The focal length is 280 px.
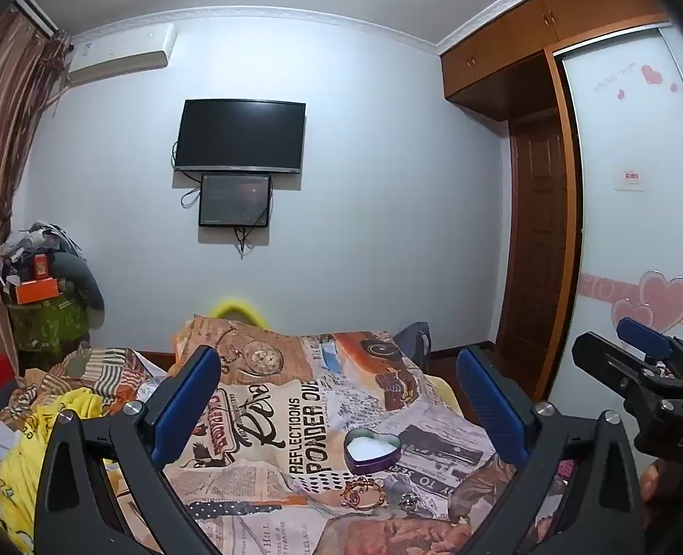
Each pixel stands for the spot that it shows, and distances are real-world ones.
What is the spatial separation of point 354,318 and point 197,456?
4.935 ft

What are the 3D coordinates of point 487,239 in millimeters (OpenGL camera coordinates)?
(1211, 303, -2099)

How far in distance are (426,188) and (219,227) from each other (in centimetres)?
138.6

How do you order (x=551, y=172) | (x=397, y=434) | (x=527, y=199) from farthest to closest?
1. (x=527, y=199)
2. (x=551, y=172)
3. (x=397, y=434)

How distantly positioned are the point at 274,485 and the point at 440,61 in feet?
8.736

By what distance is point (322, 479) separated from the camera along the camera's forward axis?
0.365 metres

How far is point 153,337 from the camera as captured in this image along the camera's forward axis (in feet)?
4.789

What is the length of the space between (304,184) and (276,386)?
4.094 feet

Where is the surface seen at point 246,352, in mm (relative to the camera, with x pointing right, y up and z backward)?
(-287, -228, -798)

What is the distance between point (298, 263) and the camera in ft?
5.481

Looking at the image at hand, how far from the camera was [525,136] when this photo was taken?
5.717 ft

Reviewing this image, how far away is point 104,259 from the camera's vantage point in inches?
50.40

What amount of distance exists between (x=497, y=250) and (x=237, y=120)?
7.220ft

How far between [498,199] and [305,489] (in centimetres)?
243.7

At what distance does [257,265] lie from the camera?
1599mm

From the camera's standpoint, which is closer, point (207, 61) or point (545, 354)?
point (207, 61)

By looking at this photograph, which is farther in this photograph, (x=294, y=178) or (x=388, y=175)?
(x=388, y=175)

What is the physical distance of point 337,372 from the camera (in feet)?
2.858

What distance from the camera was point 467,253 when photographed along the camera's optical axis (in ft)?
6.718

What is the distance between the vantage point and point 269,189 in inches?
58.18

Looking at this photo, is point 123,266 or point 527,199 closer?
point 123,266

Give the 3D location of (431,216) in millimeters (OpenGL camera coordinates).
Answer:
(639, 426, -1895)

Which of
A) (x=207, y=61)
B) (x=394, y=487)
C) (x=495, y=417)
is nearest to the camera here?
(x=495, y=417)
